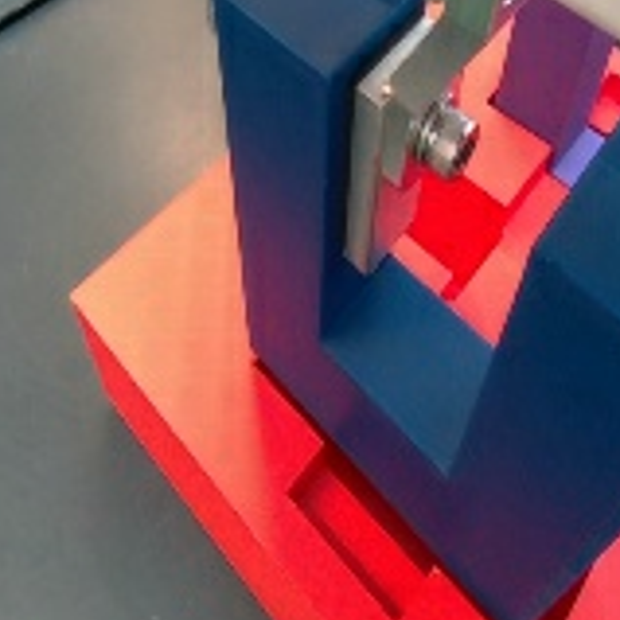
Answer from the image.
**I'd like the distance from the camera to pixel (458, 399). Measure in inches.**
6.1 inches

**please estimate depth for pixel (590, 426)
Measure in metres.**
0.104 metres

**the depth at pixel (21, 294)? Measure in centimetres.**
27.6 centimetres

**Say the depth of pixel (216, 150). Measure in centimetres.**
32.1 centimetres

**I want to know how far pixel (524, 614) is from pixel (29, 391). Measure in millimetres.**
202 millimetres

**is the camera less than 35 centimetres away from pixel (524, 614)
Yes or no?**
yes

